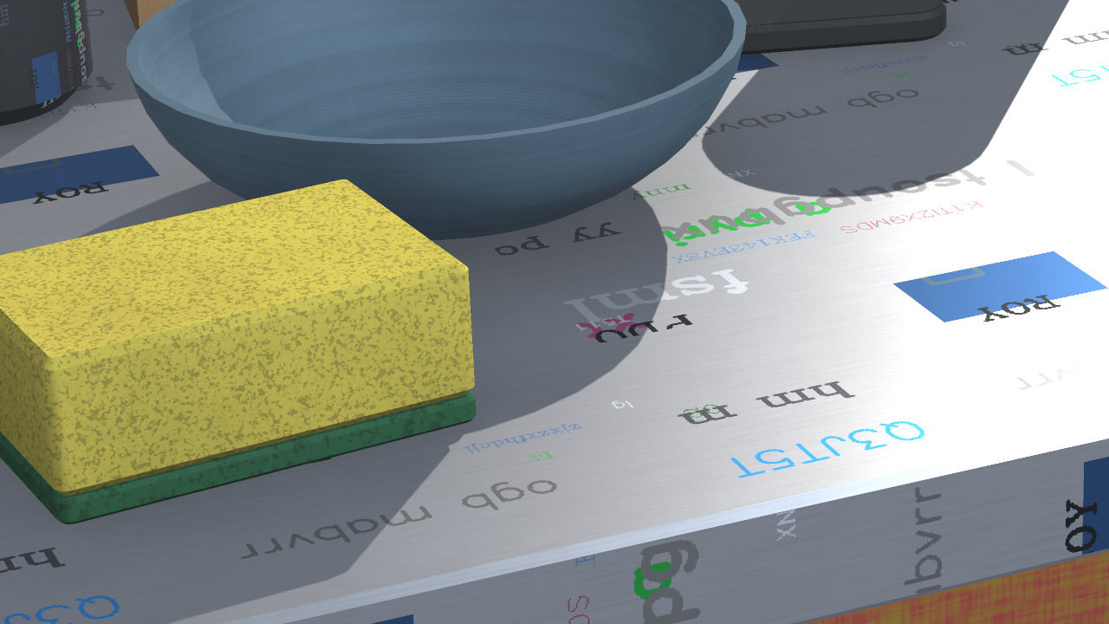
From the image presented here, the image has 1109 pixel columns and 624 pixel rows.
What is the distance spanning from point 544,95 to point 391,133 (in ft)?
0.137

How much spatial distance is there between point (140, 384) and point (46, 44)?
0.241 meters

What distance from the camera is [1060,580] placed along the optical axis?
7.322 ft

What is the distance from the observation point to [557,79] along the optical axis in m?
0.906

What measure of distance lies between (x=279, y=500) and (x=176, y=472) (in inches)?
0.86

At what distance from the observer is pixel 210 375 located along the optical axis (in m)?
0.708

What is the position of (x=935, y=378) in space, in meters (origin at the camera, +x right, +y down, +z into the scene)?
(0.083, 0.014, 0.753)

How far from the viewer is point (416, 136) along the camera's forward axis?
2.932 feet

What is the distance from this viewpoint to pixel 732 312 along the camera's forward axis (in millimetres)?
791

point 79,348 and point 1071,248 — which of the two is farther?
point 1071,248

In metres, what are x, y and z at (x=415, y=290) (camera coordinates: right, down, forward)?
(-0.029, -0.004, 0.724)

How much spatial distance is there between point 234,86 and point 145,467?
8.00 inches

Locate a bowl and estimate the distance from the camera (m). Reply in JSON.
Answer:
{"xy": [437, 94], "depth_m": 0.910}

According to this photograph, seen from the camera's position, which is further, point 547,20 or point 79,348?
point 547,20

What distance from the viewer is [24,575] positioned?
0.686 meters

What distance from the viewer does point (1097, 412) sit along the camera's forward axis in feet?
2.408

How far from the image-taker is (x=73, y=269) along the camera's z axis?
0.734 m

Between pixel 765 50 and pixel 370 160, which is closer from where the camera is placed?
pixel 370 160
